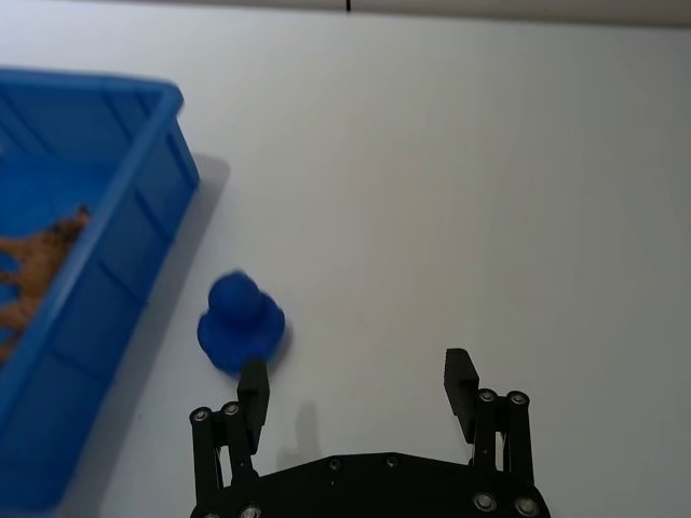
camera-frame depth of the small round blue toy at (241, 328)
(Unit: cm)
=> Its depth is about 22.2 centimetres.
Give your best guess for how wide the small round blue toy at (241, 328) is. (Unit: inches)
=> About 1.8 inches across.
